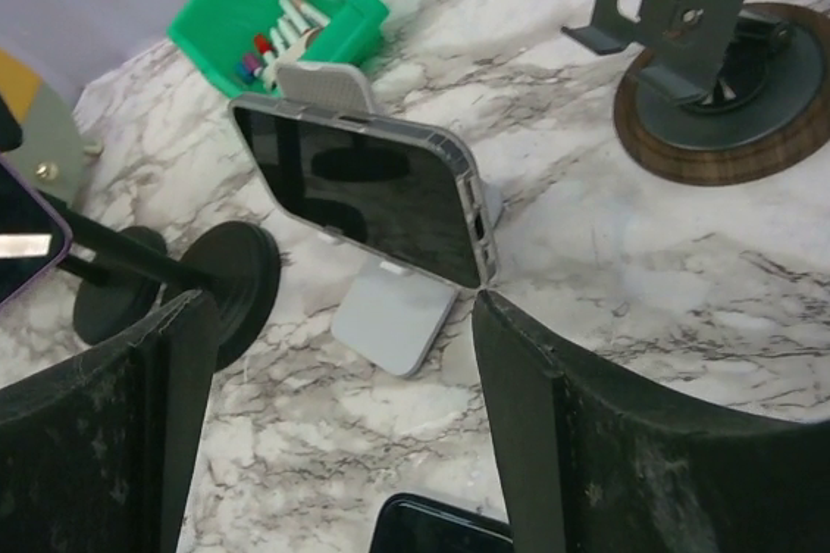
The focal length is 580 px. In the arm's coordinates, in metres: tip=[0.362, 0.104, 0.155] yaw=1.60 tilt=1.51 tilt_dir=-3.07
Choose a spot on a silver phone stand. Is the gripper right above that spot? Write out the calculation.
Silver phone stand: pixel (391, 315)
Going straight down, the gripper lands at: (544, 435)
Offset right in the image ≈ -0.067 m
Offset up in the image ≈ 0.072 m
Image right, in the arm's axes = (cos(yaw), sin(yaw)) = (cos(1.60), sin(1.60)) = (-0.029, 1.000)
Image up, in the arm's axes = (-sin(yaw), cos(yaw)) = (-1.000, -0.029)
Move = offset right * image right + offset up * image up = -0.067 * (-0.029, 1.000) + 0.072 * (-1.000, -0.029) = (-0.070, -0.069) m
Target = tip + move = (0.362, 0.104) + (-0.070, -0.069) = (0.292, 0.035) m
Distance to move = sqrt((-0.070)^2 + (-0.069)^2) = 0.098 m
Lined up (within 0.02 m)? 0.098 >= 0.02, so no
